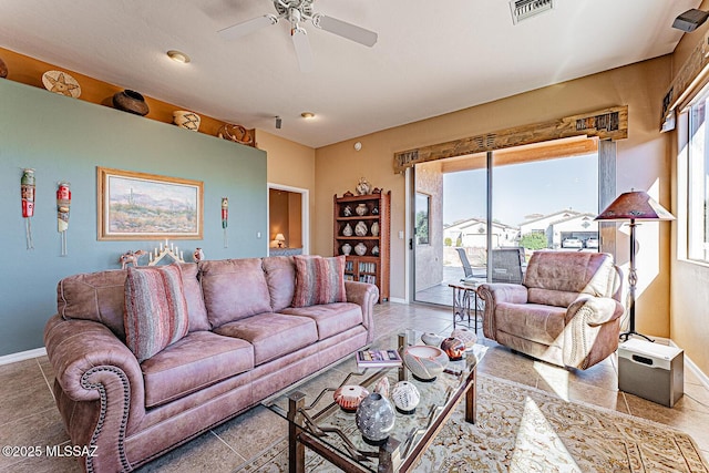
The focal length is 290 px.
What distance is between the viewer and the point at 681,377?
204 cm

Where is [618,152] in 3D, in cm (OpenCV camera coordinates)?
(293, -93, 327)

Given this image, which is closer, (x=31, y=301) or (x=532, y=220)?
(x=31, y=301)

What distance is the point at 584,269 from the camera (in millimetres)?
2908

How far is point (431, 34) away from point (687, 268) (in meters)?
3.10

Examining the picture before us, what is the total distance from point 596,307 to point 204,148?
4.88 m

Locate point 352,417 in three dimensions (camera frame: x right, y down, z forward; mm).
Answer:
(-7, 790, 1289)

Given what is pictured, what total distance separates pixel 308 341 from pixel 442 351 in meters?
1.03

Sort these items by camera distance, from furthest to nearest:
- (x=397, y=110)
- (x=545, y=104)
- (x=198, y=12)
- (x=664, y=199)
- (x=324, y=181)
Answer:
(x=324, y=181) → (x=397, y=110) → (x=545, y=104) → (x=664, y=199) → (x=198, y=12)

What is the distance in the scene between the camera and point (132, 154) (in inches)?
140

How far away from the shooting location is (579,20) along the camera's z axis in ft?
8.34

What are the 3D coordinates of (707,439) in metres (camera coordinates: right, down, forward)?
(1.98, 1.14, 1.66)

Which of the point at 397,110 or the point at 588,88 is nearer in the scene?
the point at 588,88

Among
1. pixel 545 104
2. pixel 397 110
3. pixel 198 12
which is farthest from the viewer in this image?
pixel 397 110

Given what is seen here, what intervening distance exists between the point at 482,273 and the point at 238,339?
3.61 meters

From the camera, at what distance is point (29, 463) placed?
1.50 metres

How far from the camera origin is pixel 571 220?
146 inches

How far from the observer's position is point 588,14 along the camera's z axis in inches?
97.5

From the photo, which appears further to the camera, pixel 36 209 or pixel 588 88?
pixel 588 88

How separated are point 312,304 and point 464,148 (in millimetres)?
3151

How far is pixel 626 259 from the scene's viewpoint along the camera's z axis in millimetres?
3246

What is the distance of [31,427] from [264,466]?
153cm

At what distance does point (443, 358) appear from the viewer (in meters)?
1.69
